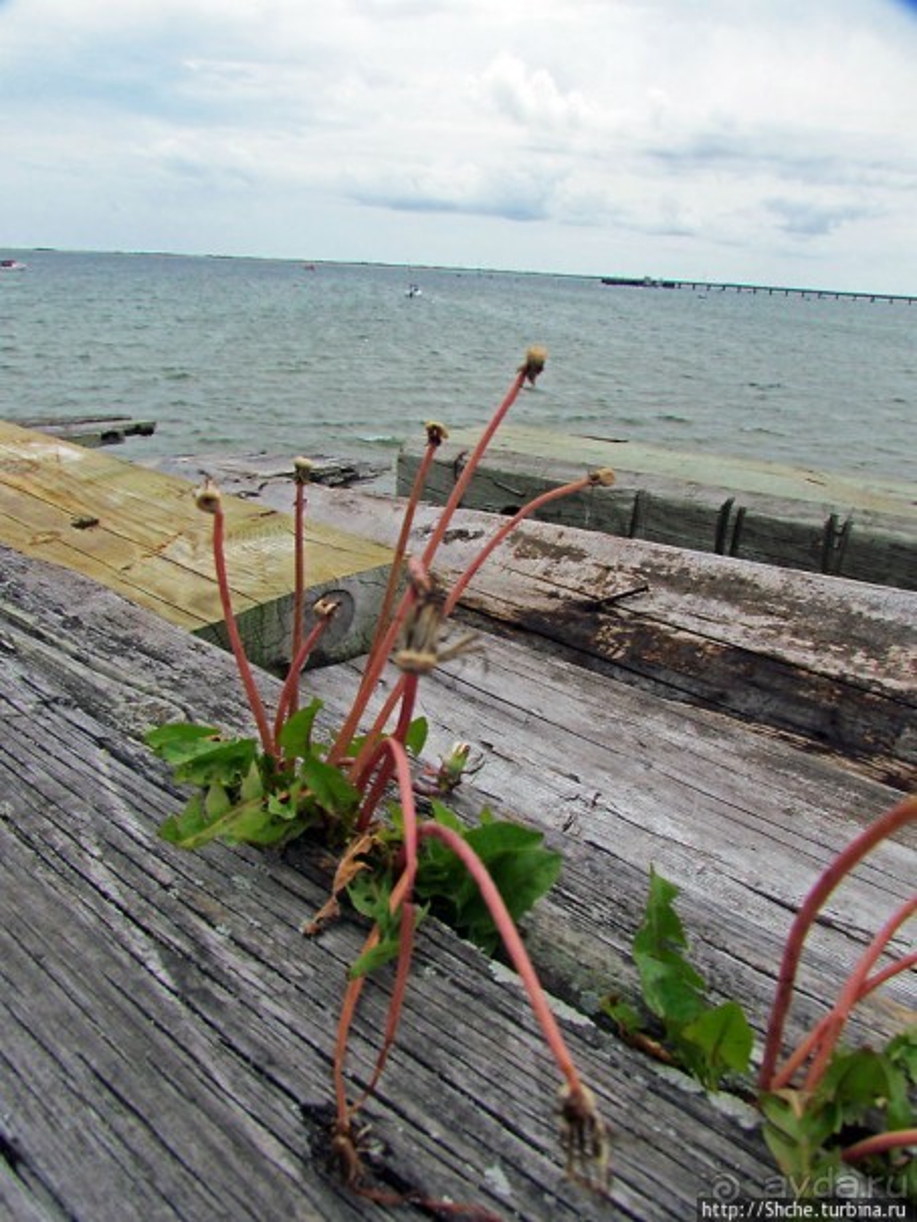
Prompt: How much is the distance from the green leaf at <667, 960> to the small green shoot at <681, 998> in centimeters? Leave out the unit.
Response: 2.3

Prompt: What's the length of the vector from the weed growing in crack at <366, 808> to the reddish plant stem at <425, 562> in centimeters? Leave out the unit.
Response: 10.3

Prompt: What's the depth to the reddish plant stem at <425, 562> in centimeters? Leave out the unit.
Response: 46.7

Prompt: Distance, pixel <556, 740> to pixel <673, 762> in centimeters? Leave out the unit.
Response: 6.6

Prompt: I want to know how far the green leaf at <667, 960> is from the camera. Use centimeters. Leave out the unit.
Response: 46.8

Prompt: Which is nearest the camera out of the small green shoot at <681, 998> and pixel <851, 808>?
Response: small green shoot at <681, 998>

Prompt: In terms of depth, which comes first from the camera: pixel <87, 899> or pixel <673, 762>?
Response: pixel <87, 899>

